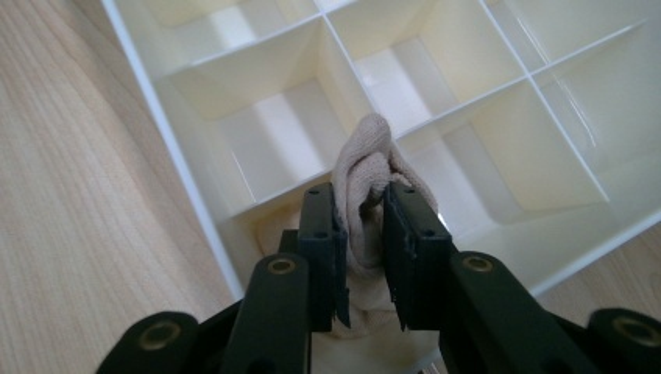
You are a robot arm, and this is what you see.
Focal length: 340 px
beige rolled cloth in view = 1.
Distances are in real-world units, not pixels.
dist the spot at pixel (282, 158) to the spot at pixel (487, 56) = 0.104 metres.
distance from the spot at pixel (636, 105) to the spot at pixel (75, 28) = 0.280 metres.
